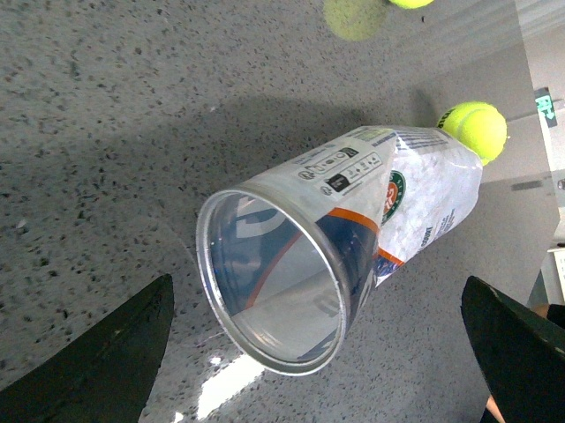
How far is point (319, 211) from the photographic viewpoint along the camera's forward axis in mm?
119

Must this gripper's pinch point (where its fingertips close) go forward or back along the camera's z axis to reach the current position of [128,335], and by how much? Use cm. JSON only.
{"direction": "back", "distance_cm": 2.6}

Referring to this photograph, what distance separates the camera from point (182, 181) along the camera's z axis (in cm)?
15.8

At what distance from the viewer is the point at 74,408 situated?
60 mm

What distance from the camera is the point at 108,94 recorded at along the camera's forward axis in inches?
5.47

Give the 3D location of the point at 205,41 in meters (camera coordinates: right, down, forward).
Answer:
(-0.039, -0.089, 0.177)

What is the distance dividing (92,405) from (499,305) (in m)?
0.092

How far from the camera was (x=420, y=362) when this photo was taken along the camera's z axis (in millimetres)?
298

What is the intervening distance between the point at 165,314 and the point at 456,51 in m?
0.550

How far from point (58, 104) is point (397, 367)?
273 millimetres

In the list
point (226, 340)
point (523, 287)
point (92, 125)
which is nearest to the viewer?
point (92, 125)

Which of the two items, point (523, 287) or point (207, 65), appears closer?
point (207, 65)

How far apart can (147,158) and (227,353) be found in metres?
0.096

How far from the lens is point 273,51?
0.213 m

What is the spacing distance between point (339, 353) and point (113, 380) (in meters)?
0.175

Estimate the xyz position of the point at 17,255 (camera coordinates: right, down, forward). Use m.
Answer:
(-0.085, 0.012, 0.112)

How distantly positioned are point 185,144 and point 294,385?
0.139 meters

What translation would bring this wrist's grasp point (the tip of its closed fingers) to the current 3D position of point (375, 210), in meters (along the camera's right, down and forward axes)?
(0.030, -0.024, 0.043)

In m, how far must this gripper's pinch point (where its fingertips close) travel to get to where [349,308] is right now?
0.022

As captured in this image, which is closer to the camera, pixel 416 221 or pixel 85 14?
pixel 85 14

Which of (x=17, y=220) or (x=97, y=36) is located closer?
(x=17, y=220)

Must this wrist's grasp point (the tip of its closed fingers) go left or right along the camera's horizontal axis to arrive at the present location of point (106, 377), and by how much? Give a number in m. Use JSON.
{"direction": "left", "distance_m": 0.044}

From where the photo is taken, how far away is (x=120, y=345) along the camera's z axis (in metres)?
0.073

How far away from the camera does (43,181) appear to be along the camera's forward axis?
0.120m

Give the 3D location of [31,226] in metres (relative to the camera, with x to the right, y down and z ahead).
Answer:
(-0.083, 0.003, 0.116)

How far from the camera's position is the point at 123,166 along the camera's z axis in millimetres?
140

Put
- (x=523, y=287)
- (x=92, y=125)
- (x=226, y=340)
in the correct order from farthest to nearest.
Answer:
(x=523, y=287), (x=226, y=340), (x=92, y=125)
